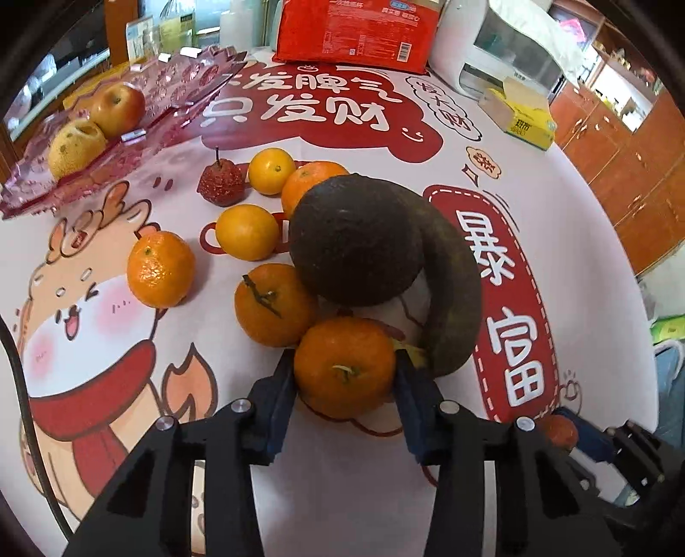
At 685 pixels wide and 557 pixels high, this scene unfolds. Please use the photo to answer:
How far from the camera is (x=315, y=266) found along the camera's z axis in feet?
0.320

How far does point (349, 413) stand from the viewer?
10.1 centimetres

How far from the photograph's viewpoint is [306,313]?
11.1 centimetres

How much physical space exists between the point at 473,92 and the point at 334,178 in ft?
1.613

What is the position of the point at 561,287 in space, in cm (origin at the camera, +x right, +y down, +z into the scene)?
(21.4, -0.3, 19.1)

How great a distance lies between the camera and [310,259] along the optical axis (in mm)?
96

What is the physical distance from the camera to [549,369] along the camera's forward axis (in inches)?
5.97

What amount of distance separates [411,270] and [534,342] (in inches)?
5.22

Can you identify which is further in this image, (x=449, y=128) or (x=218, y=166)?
(x=449, y=128)

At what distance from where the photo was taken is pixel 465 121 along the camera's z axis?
0.298m

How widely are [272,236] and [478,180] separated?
0.218m

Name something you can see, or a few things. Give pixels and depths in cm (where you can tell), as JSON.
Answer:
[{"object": "white appliance", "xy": [492, 46]}, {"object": "pink glass tray", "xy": [180, 99]}, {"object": "dark avocado", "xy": [357, 239], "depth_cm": 9.3}, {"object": "pear", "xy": [77, 143]}, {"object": "yellow tissue box", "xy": [519, 112], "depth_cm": 28.6}, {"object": "apple", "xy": [117, 102]}]

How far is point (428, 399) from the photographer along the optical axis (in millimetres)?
81

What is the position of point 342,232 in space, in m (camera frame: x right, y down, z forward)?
(0.001, -0.021, 0.091)

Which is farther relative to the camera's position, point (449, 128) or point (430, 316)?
point (449, 128)

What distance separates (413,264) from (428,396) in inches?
2.25

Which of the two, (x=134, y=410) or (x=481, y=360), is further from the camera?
(x=481, y=360)

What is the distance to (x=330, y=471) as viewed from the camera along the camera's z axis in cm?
10.7
